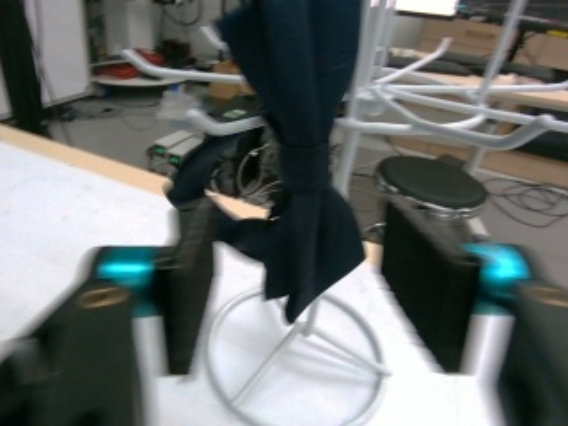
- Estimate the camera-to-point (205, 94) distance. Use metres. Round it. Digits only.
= 2.8
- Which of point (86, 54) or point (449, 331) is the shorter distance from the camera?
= point (449, 331)
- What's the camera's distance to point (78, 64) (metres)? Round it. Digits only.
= 2.3
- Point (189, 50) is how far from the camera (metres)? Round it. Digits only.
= 3.1
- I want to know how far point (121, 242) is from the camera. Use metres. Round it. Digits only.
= 0.4
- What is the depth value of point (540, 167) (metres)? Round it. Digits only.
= 2.3
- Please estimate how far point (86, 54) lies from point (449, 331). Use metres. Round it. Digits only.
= 2.7
